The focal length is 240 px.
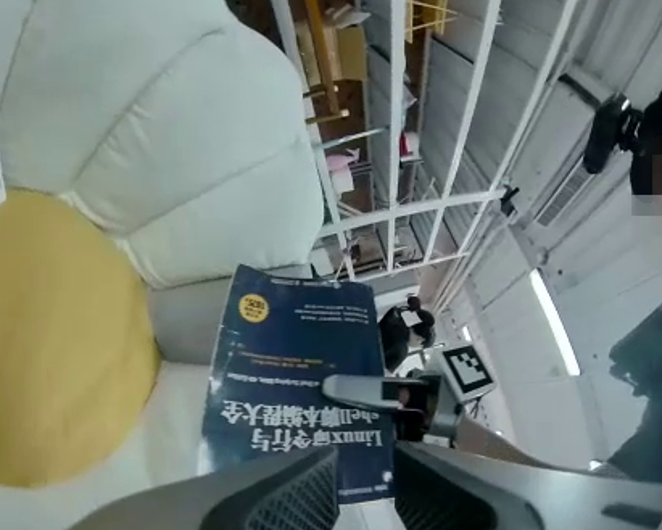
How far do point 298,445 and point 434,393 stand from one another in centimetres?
14.0

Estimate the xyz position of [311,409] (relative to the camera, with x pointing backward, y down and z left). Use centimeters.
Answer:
(-20.2, 13.4, 2.1)

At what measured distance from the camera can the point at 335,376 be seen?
0.217m

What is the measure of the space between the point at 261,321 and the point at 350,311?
10.3cm

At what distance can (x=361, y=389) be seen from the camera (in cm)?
20.8

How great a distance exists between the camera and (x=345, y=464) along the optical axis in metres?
0.169

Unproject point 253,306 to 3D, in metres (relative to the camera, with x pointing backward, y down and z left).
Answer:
(-0.266, 0.044, 0.087)

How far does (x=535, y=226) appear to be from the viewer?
229.9 cm

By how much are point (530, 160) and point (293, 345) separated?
10.057 ft

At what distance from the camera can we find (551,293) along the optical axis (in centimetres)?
225.3

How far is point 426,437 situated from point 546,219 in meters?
2.995

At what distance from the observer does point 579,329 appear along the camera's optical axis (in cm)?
191.9

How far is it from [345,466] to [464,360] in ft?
0.551

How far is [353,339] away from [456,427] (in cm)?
14.4

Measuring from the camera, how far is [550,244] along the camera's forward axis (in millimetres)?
2334

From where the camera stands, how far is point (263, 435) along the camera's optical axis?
0.586ft

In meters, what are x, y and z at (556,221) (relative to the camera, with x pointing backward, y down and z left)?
(-1.992, -0.590, -2.315)

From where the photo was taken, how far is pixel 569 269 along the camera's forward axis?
207.0 centimetres
